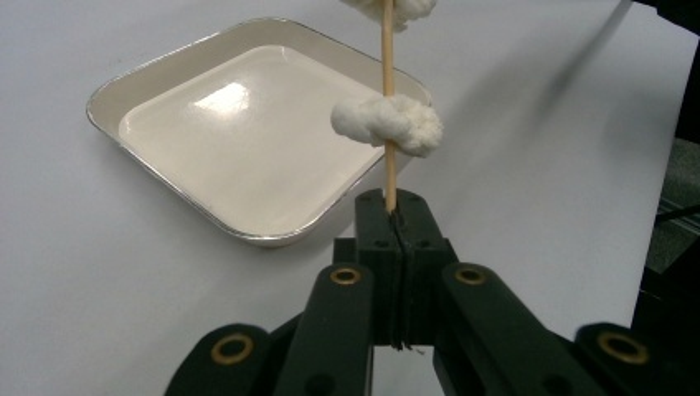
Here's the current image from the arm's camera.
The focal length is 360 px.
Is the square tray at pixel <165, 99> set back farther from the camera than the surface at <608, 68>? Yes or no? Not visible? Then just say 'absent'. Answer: No
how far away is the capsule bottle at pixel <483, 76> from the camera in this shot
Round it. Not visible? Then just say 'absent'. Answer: absent
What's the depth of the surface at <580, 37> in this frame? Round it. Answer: Roughly 33 cm
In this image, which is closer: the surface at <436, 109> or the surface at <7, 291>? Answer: The surface at <7, 291>
